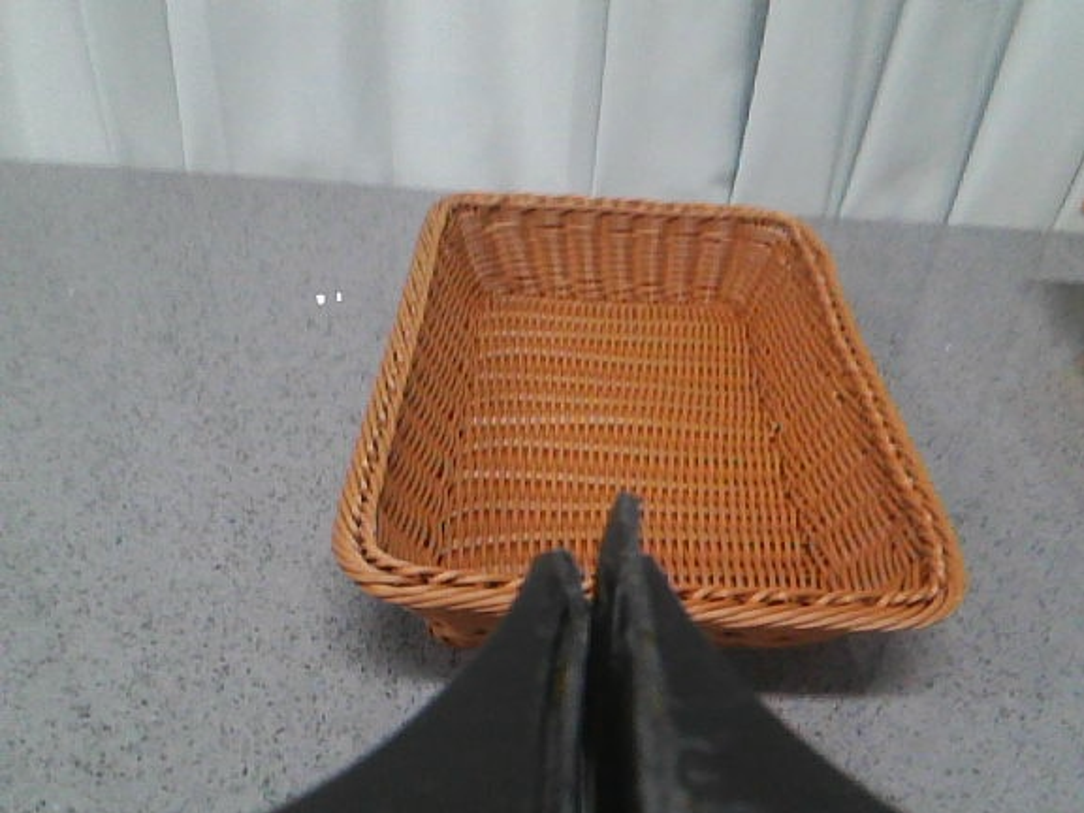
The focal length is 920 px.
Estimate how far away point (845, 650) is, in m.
0.406
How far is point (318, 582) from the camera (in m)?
0.410
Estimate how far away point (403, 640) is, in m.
0.389
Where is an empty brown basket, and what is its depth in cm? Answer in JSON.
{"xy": [388, 433], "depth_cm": 39.4}
